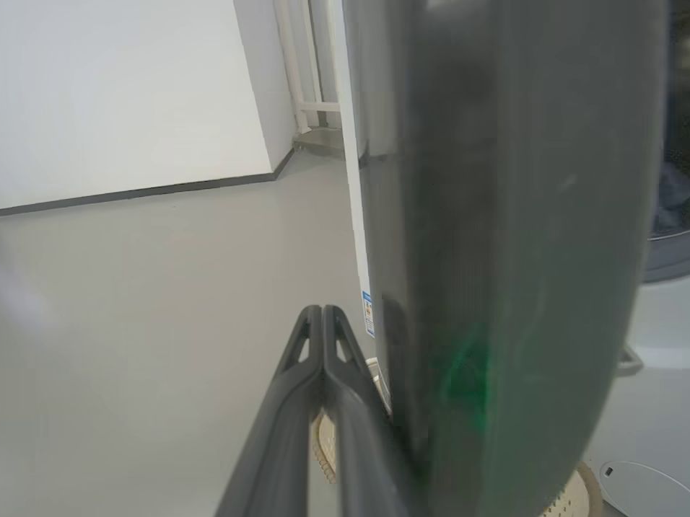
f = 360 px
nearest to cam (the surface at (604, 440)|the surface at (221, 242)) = surface at (604, 440)
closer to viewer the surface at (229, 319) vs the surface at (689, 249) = surface at (689, 249)
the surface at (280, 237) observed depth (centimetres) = 110.2
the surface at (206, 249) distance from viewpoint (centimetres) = 109.3
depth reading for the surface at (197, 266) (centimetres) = 100.8
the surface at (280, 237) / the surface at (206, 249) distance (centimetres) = 24.3
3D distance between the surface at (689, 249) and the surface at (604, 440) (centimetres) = 22.2
